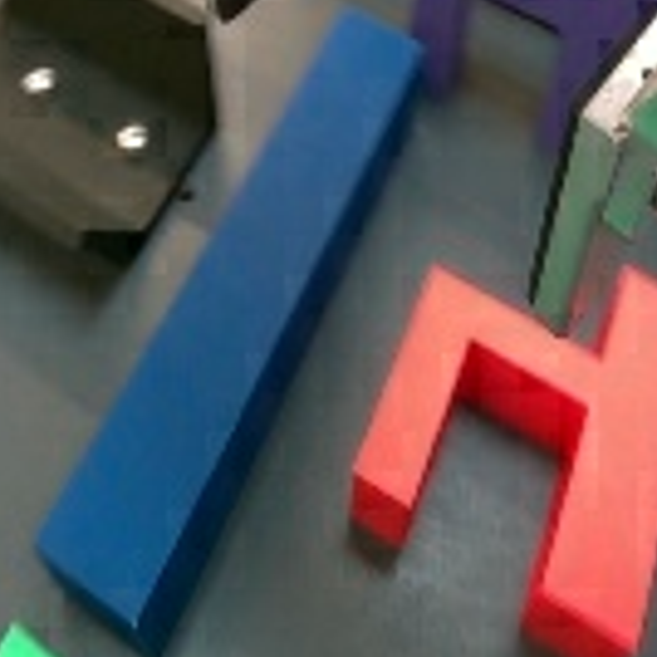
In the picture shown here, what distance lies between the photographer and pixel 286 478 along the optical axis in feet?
0.905

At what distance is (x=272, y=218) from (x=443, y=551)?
106 mm

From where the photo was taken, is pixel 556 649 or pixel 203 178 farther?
pixel 203 178

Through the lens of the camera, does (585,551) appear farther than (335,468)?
No

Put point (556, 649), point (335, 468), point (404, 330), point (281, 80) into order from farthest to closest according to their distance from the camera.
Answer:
point (281, 80), point (404, 330), point (335, 468), point (556, 649)

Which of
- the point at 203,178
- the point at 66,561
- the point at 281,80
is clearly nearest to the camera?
the point at 66,561

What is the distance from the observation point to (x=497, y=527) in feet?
0.885

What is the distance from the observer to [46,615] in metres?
0.256

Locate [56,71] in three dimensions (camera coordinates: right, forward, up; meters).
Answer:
(-0.122, 0.341, 0.087)

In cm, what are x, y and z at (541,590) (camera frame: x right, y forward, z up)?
(6.5, 23.4, -6.0)

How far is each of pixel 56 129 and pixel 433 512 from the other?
199mm

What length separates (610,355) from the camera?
0.862 ft

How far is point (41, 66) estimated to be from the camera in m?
0.342

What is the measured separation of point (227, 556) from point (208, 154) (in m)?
0.135

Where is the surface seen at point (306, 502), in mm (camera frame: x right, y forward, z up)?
(-8, 272, -46)

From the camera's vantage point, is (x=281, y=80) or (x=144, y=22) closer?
(x=144, y=22)

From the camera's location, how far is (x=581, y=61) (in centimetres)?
29.9

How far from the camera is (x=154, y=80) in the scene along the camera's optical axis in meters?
0.330

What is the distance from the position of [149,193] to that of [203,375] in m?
0.091

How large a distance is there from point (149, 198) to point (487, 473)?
15.8cm

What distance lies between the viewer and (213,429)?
0.243m

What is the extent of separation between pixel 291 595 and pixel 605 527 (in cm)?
10.3

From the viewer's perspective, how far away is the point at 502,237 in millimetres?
318
